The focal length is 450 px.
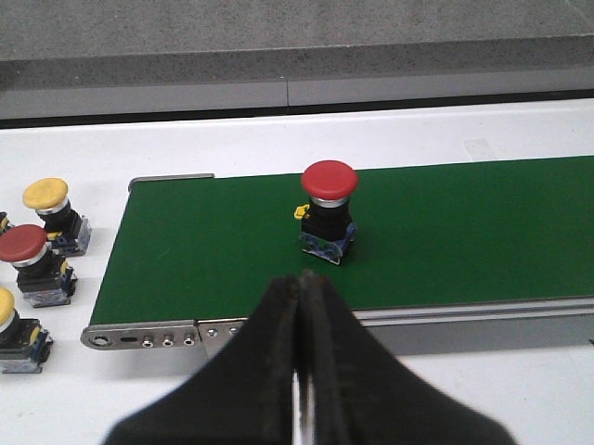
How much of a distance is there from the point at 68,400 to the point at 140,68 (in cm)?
37.5

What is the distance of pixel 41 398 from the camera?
0.35m

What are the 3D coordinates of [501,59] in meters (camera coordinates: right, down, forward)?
(0.250, -0.175, 0.563)

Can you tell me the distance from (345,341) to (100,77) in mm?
572

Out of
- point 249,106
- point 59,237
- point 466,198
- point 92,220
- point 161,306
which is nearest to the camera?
point 161,306

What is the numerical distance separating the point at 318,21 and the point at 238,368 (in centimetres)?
58.1

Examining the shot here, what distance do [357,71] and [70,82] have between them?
0.36 metres

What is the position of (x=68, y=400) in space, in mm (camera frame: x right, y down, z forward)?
(-177, 152, 353)

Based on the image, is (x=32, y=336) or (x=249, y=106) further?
(x=249, y=106)

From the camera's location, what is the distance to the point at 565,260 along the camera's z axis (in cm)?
34.4

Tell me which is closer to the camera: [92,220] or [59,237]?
[59,237]

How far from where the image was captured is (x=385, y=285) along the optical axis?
1.097ft

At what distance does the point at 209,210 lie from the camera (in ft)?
1.30

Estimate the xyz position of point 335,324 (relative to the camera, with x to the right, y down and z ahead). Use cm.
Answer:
(0.7, 2.3, 8.7)

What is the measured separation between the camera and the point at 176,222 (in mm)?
388

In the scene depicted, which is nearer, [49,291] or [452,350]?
[452,350]

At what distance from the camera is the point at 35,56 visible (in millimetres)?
543

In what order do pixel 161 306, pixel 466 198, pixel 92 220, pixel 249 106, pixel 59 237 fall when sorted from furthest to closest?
pixel 249 106 > pixel 92 220 > pixel 59 237 > pixel 466 198 > pixel 161 306

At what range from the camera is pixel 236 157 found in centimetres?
55.2

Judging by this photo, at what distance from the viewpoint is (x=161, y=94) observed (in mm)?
585

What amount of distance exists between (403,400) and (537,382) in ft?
1.14

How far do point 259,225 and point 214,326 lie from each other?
0.10m

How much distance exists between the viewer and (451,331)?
0.38 m
